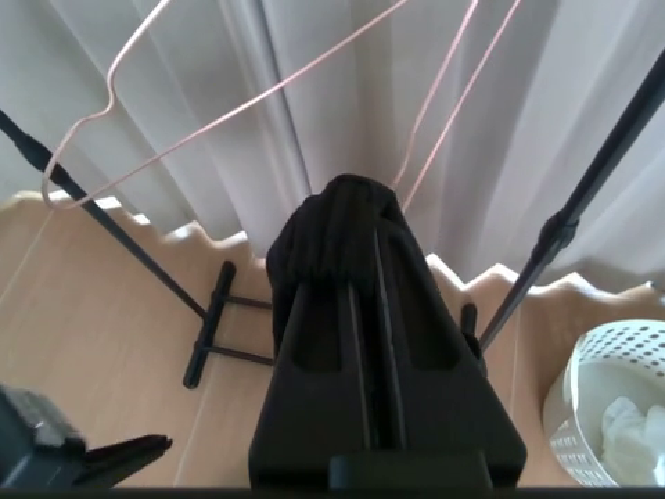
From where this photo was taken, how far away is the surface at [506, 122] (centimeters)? 74.9
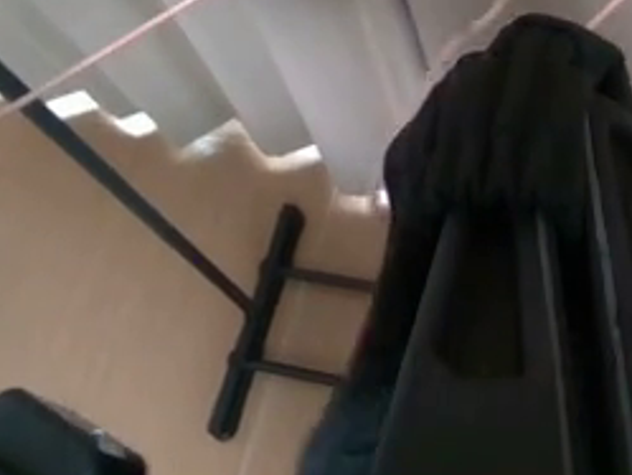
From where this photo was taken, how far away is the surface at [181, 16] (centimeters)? 118.4
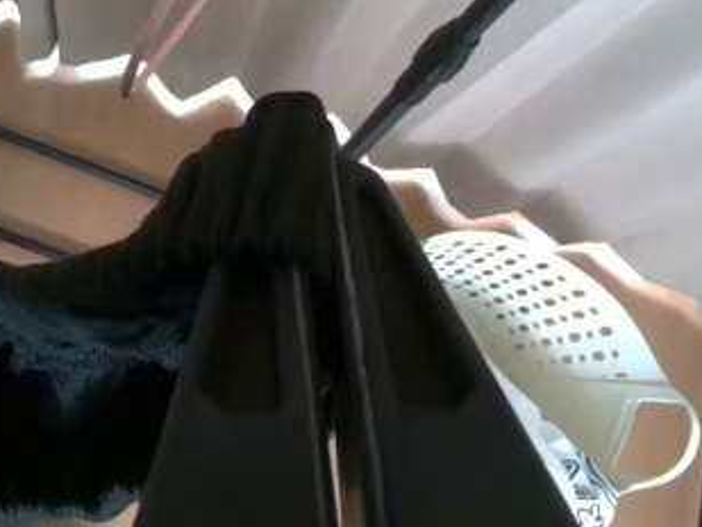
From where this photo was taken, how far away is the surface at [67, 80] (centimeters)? 126.9
